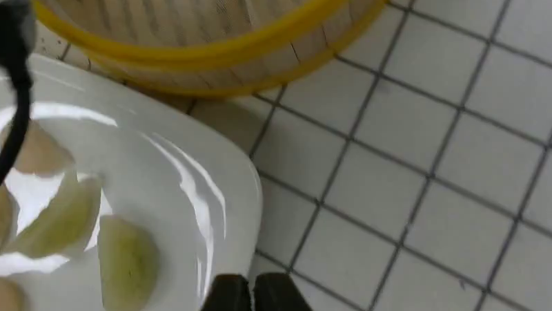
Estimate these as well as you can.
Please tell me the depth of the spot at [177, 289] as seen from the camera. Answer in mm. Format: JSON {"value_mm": 361}
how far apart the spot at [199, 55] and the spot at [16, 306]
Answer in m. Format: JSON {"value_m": 0.187}
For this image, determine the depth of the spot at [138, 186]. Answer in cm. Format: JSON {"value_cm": 37.7}
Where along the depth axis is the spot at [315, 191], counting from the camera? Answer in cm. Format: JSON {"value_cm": 36.8}
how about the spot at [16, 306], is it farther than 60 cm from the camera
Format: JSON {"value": false}
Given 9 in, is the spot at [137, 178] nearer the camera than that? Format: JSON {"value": false}
